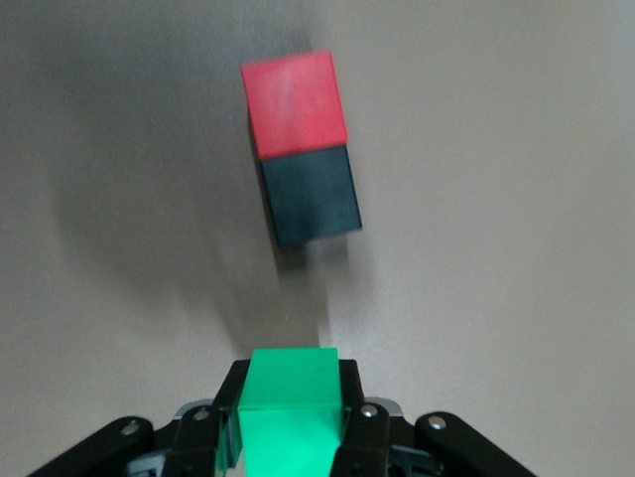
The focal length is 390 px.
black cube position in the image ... [309, 194]
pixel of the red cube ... [293, 104]
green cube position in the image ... [291, 411]
